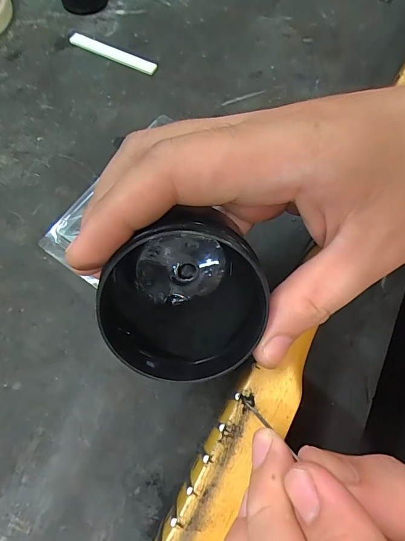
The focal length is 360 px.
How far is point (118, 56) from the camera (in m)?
0.307
